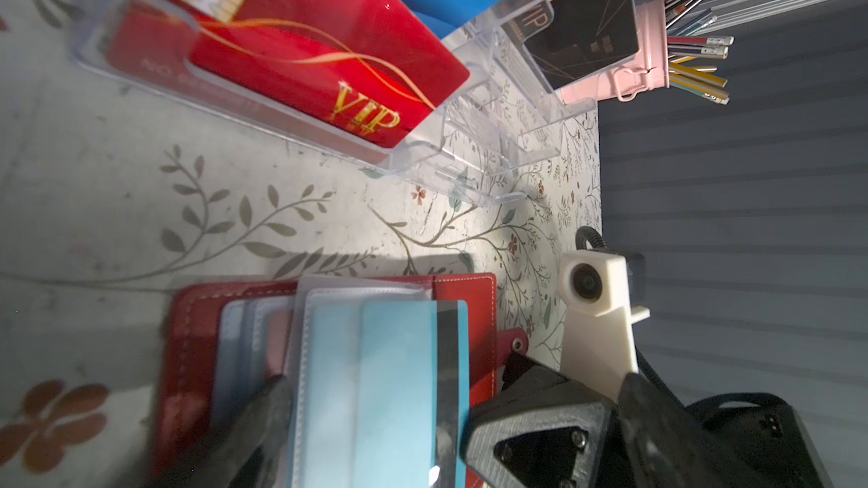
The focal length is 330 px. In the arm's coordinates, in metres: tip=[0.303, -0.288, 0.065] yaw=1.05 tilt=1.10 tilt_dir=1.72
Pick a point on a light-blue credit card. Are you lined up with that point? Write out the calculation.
Light-blue credit card: at (404, 394)
Spot straight below the gripper: (366, 372)
Offset right in the picture ≈ 0.015 m
Offset up in the picture ≈ -0.011 m
Picture right, in the arm's axes = (cos(yaw), sin(yaw)) = (cos(1.05), sin(1.05)) = (0.498, 0.867)
Picture up, in the arm's axes = (-sin(yaw), cos(yaw)) = (-0.867, 0.498)
Move = offset right × picture right + offset up × picture up = 0.015 × (0.498, 0.867) + (-0.011) × (-0.867, 0.498) = (0.017, 0.008) m
Target = tip + move = (0.303, -0.288) + (0.017, 0.008) = (0.320, -0.280) m
Distance to move = √(0.017² + 0.008²) = 0.019 m
Lined up (within 0.02 m)? 0.019 < 0.02, so yes
